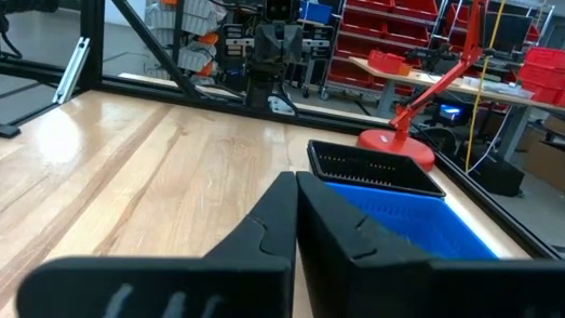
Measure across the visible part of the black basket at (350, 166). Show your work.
Physical size ≈ 16.2 cm
Edges: (309, 159), (430, 178)
Size in the image = sqrt((430 - 309)^2 + (178 - 159)^2) = 122 px
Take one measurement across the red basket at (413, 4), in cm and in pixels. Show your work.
Physical size ≈ 45.4 cm
Edges: (393, 1), (436, 9)
Size in the image = sqrt((436 - 393)^2 + (9 - 1)^2) = 44 px
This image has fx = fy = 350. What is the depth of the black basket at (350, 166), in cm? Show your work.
Distance from the camera = focal length * physical size / size in the image = 350 * 16.2 / 122 = 46.5 cm
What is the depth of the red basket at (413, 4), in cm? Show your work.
Distance from the camera = focal length * physical size / size in the image = 350 * 45.4 / 44 = 361.1 cm
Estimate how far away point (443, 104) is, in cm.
356.6
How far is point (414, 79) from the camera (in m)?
2.30
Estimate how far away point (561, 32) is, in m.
4.36
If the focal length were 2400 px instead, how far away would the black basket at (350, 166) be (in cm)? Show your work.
Distance from the camera = focal length * physical size / size in the image = 2400 * 16.2 / 122 = 318.7 cm
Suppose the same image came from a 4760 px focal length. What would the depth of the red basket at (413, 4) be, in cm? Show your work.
Distance from the camera = focal length * physical size / size in the image = 4760 * 45.4 / 44 = 4911.5 cm
